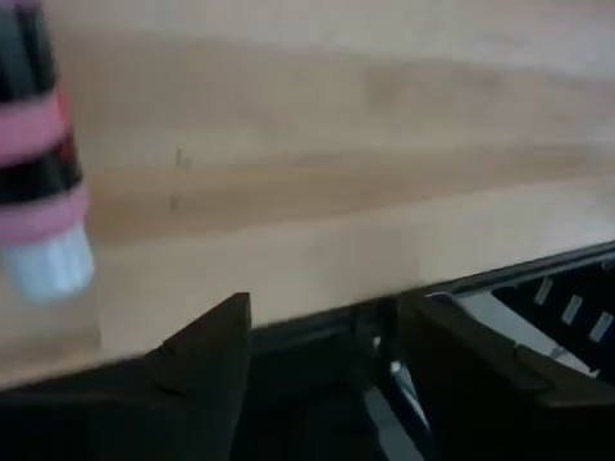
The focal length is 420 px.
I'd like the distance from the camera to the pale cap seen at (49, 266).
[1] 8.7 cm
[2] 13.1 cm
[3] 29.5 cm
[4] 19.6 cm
[2]
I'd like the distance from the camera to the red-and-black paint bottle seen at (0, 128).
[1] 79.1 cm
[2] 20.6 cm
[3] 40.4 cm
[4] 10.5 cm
[4]
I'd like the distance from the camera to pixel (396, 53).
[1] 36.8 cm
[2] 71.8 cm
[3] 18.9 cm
[3]
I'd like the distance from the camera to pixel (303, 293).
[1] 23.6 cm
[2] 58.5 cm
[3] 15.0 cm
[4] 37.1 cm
[1]
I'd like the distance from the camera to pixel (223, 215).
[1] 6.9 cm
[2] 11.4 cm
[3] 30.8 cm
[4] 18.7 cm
[4]
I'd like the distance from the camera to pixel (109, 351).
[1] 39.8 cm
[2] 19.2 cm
[2]
